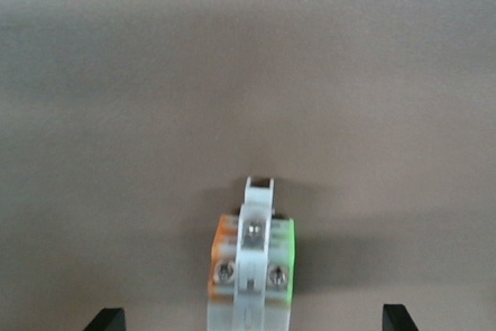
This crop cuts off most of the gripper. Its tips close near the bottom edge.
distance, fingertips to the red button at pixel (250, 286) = 2 centimetres
